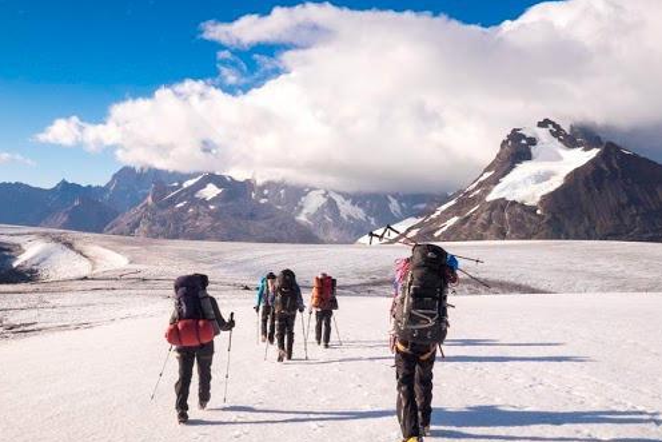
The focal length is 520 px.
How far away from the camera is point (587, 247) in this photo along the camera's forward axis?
6832cm

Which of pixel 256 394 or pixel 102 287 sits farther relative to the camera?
pixel 102 287

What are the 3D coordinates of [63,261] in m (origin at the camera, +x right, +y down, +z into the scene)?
(-33.77, 5.42, 65.19)

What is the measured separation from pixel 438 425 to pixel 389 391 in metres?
2.16

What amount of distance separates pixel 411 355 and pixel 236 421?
10.1 feet

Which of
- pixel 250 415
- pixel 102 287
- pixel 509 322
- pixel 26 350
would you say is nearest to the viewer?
pixel 250 415

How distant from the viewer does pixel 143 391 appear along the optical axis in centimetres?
974

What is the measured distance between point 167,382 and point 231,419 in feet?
10.8

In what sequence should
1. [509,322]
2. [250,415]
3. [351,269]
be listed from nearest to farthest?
[250,415]
[509,322]
[351,269]

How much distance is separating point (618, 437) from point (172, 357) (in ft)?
34.6

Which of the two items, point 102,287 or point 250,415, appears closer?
point 250,415

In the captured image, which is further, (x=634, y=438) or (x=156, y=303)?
(x=156, y=303)

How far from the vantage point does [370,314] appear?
976 inches

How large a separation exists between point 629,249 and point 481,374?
6305cm

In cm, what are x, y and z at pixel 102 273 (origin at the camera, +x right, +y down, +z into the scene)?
(-2326, 558, 5238)

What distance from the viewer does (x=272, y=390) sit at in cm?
971

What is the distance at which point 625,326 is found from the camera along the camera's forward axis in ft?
61.1

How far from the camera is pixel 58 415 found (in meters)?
8.08

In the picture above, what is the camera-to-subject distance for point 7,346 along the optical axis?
18.2m

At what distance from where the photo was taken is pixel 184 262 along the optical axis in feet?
184

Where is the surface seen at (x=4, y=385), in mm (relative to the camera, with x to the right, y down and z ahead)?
(-7055, 3591, 10827)

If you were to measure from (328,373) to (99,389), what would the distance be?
4745mm

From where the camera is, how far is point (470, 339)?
1614 cm
